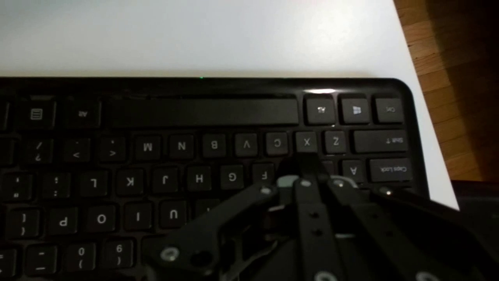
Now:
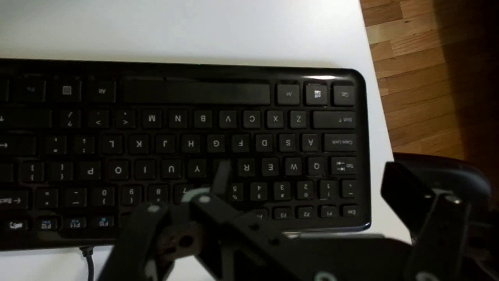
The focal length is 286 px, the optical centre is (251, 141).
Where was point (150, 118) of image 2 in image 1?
[146, 146]
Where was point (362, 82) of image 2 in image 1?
[408, 94]
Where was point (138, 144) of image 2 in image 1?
[130, 182]
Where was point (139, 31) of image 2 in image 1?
[133, 42]
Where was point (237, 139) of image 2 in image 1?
[260, 170]
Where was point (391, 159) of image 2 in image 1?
[451, 192]
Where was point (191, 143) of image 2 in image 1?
[199, 177]
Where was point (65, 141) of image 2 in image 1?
[31, 182]
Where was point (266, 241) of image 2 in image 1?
on the gripper
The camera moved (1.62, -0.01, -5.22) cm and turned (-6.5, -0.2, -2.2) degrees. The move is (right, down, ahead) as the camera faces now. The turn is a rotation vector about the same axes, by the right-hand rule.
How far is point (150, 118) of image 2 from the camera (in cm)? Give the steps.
Same point in image 1: (146, 146)
Lens distortion: small
Corrected for the turn = (146, 146) rotated by (6.5, 0.2, 2.2) degrees = (147, 109)
Shift in y = 109 - 118 = -9 px, too small to triangulate
Depth ≈ 22.0 cm
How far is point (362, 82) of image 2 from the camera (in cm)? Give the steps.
Same point in image 1: (408, 94)
Lens distortion: small
Corrected for the turn = (408, 94) rotated by (6.5, 0.2, 2.2) degrees = (416, 66)
Shift in x = 416 - 362 = 54 px
Pixels from centre = 416 - 251 = 165 px
Depth = (focal length × move right - pixels from centre × move ahead) / shift = (286 × 1.62 - 165 × (-5.22)) / 54 = (463.32 - (-861.3)) / 54 = 1324.62 / 54 = 24.5 cm
